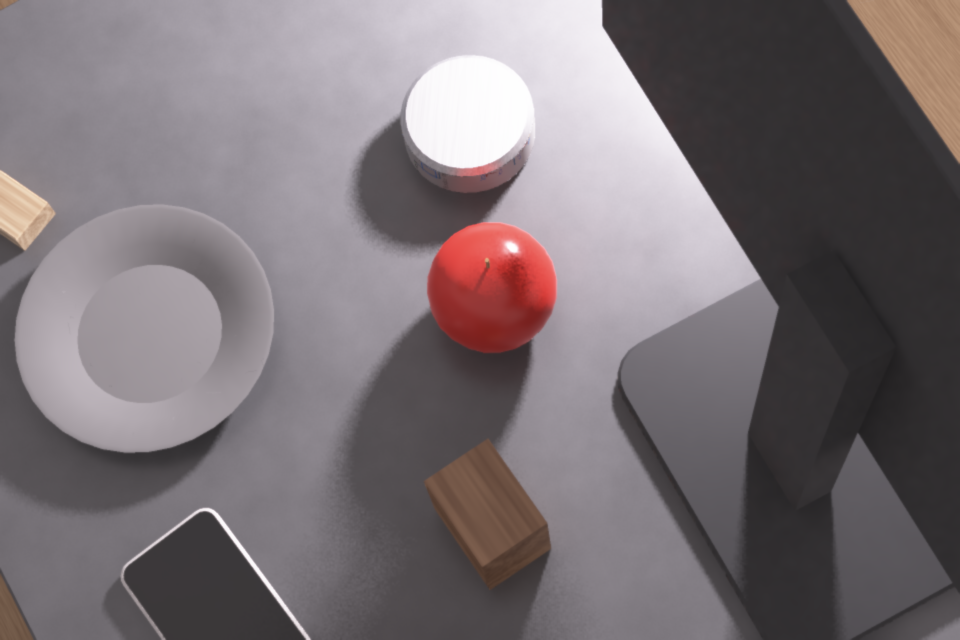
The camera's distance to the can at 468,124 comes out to one hundred seventeen centimetres.
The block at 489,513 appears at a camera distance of one hundred five centimetres.
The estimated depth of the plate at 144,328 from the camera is one hundred seventeen centimetres.
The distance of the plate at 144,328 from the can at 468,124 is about twenty-four centimetres.
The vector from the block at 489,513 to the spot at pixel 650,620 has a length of twelve centimetres.
